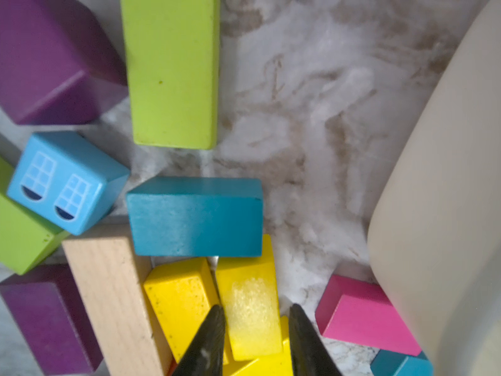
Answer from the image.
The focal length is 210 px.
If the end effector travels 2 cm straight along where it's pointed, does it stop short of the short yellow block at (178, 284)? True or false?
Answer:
false
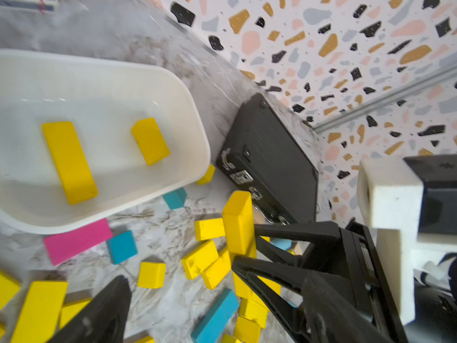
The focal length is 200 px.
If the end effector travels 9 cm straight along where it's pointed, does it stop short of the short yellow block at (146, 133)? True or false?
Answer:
true
